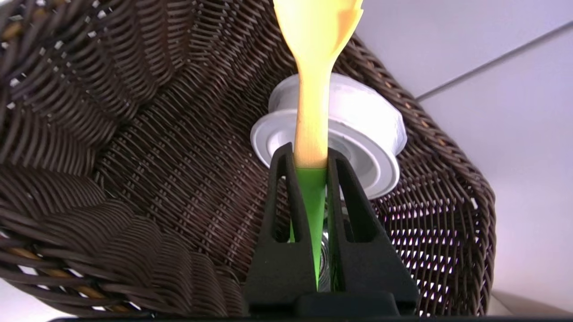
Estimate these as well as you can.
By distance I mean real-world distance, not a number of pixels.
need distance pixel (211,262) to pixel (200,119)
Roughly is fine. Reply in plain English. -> It comes to 11 centimeters.
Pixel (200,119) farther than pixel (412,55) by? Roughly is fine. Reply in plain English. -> It's 4 centimeters farther away.
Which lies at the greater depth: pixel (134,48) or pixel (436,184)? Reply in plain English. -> Pixel (436,184), I'd say.
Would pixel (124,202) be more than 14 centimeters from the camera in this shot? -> yep
